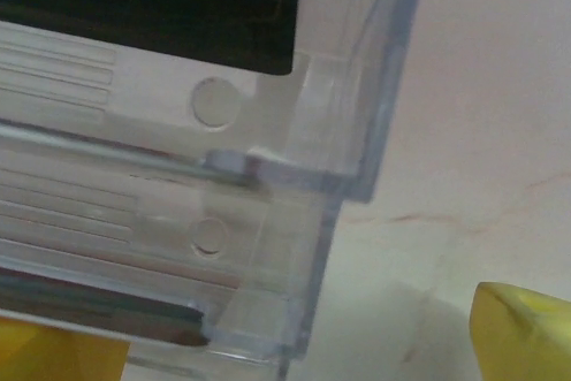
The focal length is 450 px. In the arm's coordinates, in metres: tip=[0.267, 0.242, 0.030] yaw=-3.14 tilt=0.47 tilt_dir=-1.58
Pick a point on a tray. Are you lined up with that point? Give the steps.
Tray: pixel (373, 73)
Where the gripper would land: (301, 279)
Error right in the image ≈ 0.016 m
Error up in the image ≈ 0.050 m
Image right, in the arm's axes = (cos(yaw), sin(yaw)) = (cos(-3.14), sin(-3.14)) = (-1.000, -0.002)
Image up, in the arm's axes = (-sin(yaw), cos(yaw)) = (0.002, -1.000)
Move = error right × image right + error up × image up = 0.016 × (-1.000, -0.002) + 0.050 × (0.002, -1.000) = (-0.016, -0.050) m
Goal = tip + move = (0.267, 0.242) + (-0.016, -0.050) = (0.251, 0.192) m
Distance to move = √((-0.016)² + (-0.050)²) = 0.052 m
Lined up (within 0.02 m)? 0.052 ≥ 0.02, so no
